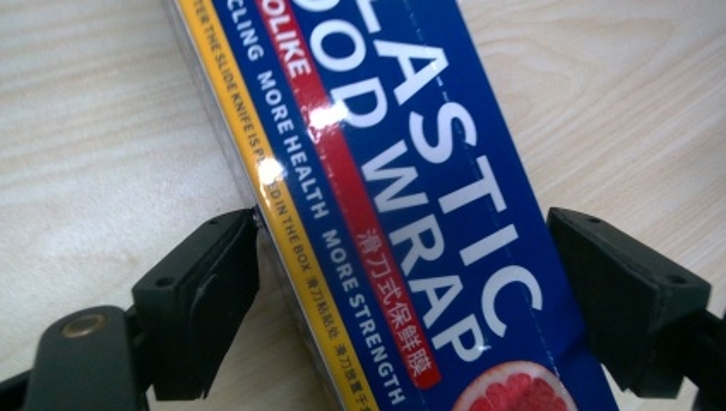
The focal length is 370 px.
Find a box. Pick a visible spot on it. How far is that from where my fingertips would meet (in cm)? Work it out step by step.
Where the fingertips would meet: at (394, 230), depth ≈ 11.4 cm
Box: at (363, 132), depth ≈ 6.9 cm
Ahead = object depth − fingertip depth = 6.9 − 11.4 = -4.5 cm
Right of the fingertips ≈ -0.9 cm
Down from the fingertips ≈ -2.1 cm
Straight-line distance = √(ahead² + right² + down²) = √((-4.5)² + (-0.9)² + (-2.1)²) = 5.0 cm
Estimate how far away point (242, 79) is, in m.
0.065
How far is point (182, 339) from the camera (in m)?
0.060
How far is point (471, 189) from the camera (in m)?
0.073
